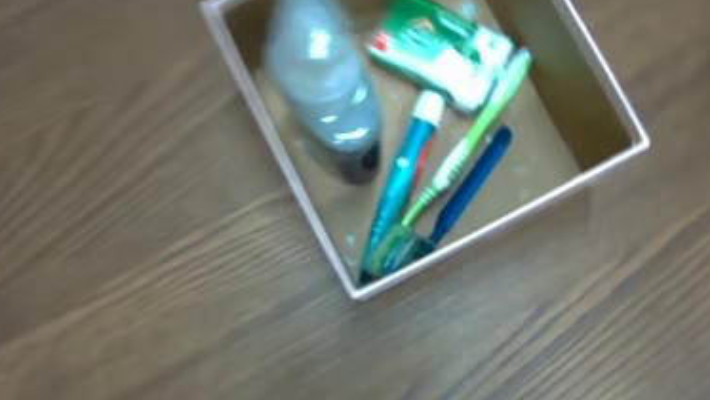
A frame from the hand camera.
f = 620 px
the spot at 589,254 vs the spot at 343,132 depth delta - 8.0cm
the spot at 669,4 → the spot at 96,254 length - 45.5cm
the spot at 113,185 to the spot at 701,391 straight line - 43.8cm
range to the spot at 701,391 - 40.5cm
